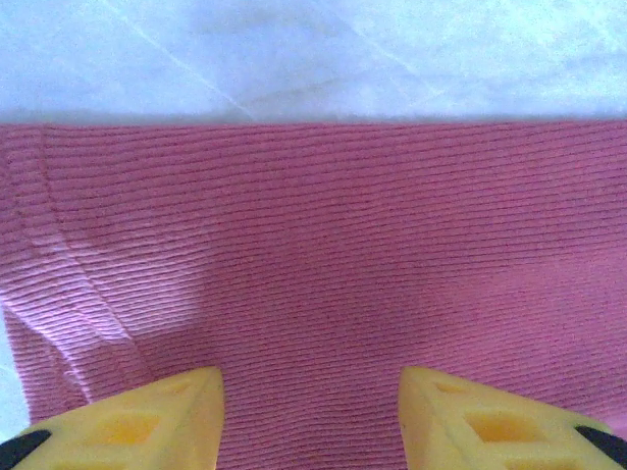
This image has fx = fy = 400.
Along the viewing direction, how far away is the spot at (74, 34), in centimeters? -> The estimated depth of the spot at (74, 34) from the camera is 7.1 centimeters.
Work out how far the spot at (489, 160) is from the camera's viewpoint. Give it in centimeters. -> From the viewpoint of this photo, the spot at (489, 160) is 8.9 centimeters away.
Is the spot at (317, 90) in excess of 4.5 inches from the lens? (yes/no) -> no
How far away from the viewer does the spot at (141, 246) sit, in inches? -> The spot at (141, 246) appears at a camera distance of 3.3 inches.
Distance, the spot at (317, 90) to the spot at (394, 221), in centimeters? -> Taking depth into account, the spot at (317, 90) and the spot at (394, 221) are 3.4 centimeters apart.
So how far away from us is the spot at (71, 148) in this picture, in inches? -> The spot at (71, 148) appears at a camera distance of 3.0 inches.
